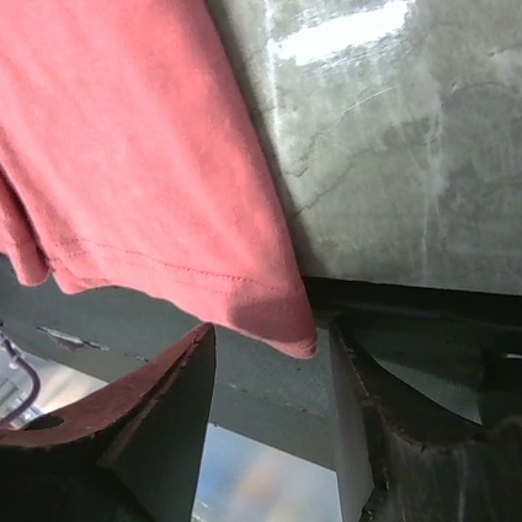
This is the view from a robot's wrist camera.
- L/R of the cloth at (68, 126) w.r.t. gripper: left
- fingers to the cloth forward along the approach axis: 4.6 cm
